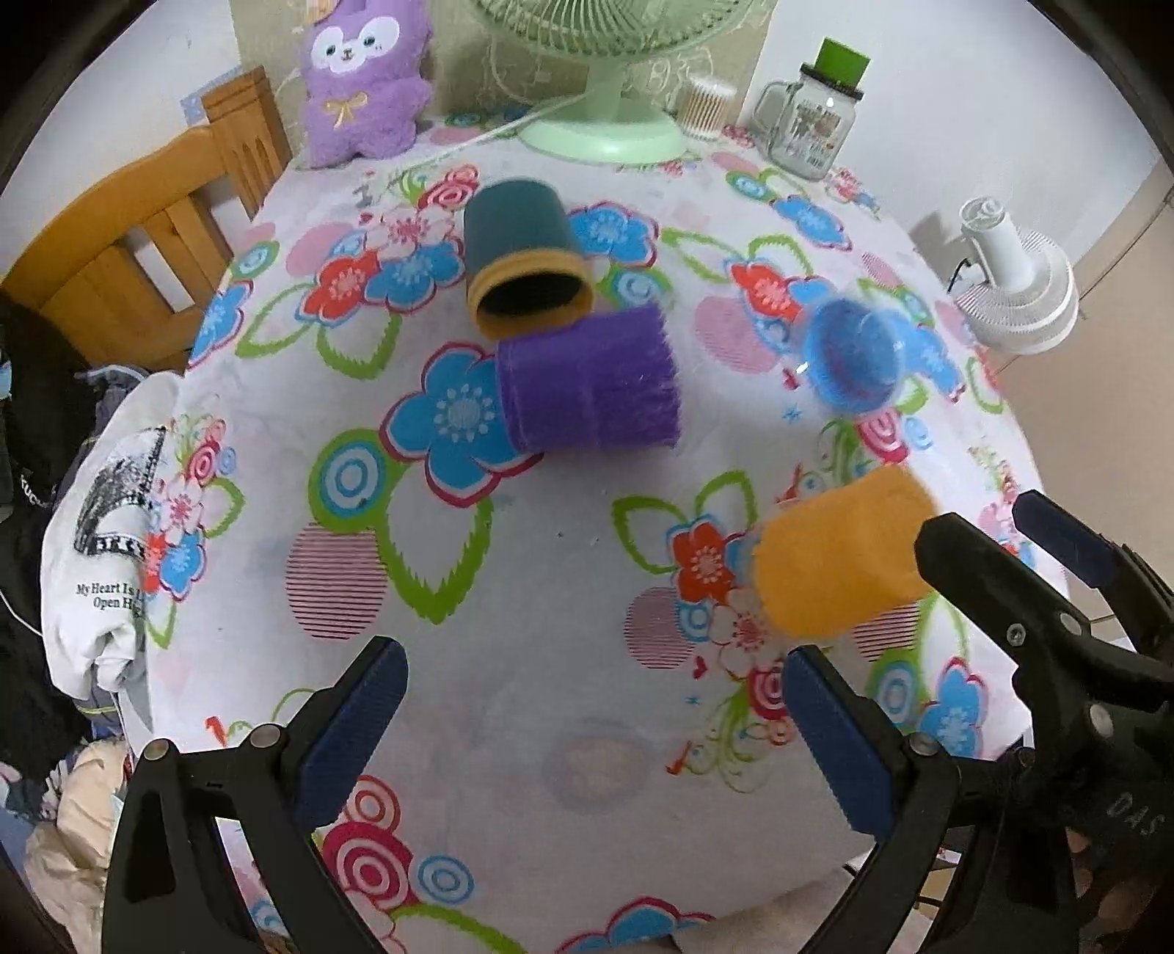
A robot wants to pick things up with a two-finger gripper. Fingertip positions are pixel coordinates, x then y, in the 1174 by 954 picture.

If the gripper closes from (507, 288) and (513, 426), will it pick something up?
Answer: No

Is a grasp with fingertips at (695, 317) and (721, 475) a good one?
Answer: No

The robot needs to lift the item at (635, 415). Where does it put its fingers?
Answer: [[586, 310], [597, 476]]

